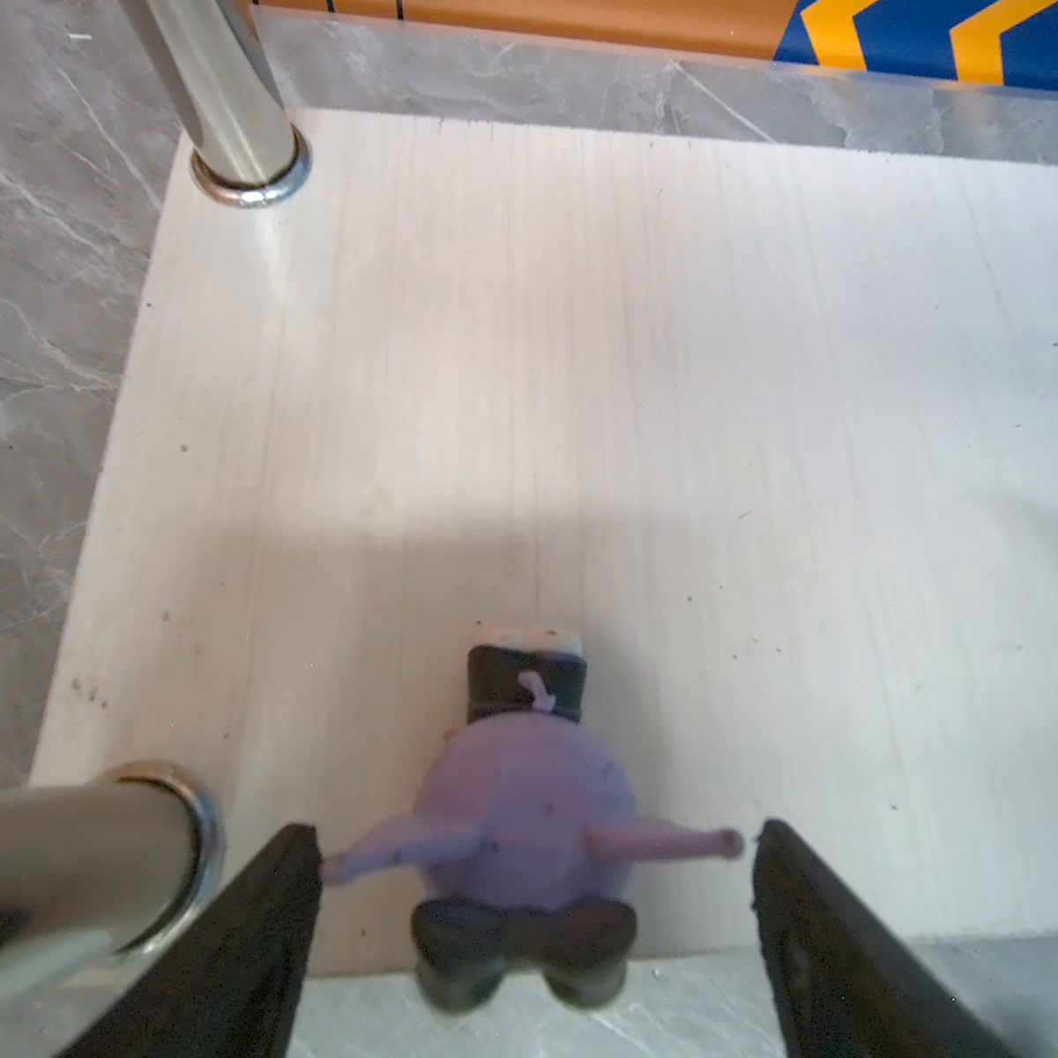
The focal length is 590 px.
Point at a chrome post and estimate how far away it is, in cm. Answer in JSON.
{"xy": [196, 34], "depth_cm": 12.6}
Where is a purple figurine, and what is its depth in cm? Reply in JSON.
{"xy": [525, 831], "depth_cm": 8.6}
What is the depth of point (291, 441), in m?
0.138
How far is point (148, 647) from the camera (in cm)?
12.1
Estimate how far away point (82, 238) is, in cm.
22.6
